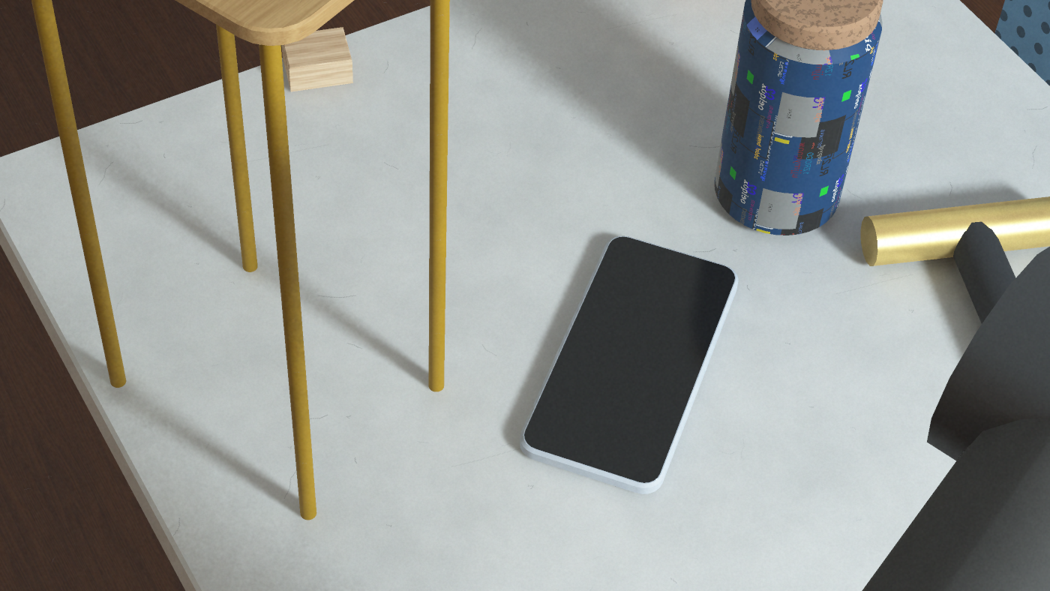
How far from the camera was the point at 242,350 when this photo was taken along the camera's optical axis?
96.1 cm

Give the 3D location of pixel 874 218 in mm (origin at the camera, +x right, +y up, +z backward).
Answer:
(183, 40, -1002)

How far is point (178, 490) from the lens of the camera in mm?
906

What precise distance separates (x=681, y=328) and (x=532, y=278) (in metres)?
0.08

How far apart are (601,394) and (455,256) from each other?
0.12m

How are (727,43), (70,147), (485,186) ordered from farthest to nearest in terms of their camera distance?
1. (727,43)
2. (485,186)
3. (70,147)

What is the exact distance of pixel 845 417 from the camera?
37.41 inches

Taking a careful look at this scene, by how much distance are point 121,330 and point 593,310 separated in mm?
239

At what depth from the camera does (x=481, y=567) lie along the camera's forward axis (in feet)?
2.91

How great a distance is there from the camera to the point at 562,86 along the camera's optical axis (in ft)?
3.58

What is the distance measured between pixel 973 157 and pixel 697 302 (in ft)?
0.66

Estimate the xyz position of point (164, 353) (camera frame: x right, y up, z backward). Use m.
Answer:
(-0.180, -0.029, -0.958)

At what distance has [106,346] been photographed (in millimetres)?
918

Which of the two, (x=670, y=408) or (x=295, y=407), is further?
(x=670, y=408)

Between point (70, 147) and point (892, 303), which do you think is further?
point (892, 303)

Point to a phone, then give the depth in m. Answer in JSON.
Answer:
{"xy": [630, 365], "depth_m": 0.955}

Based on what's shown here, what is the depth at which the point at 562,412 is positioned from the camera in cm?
93.5

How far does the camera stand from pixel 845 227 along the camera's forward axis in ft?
3.38
